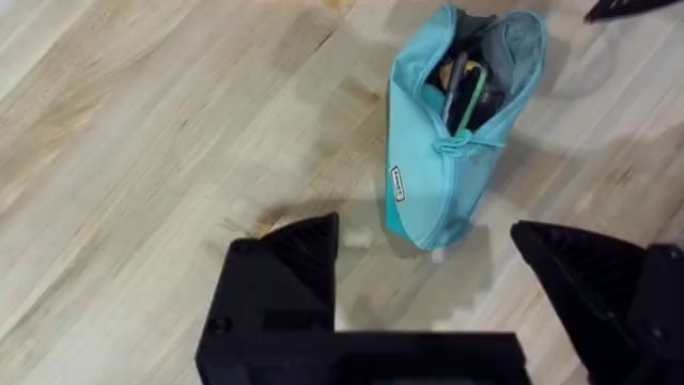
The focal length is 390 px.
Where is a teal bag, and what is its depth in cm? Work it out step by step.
Pixel: (440, 164)
Edges: (389, 88), (504, 143)
Span in pixels = sqrt((504 - 389)^2 + (143 - 88)^2) = 127 px
Physical span: about 11.3 cm
Depth = focal length * physical span / span in pixels = 390 * 11.3 / 127 = 34.7 cm
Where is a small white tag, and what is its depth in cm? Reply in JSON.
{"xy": [400, 194], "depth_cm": 36.5}
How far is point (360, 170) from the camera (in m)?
0.410
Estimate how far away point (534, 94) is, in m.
0.414
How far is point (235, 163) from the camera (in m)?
0.414
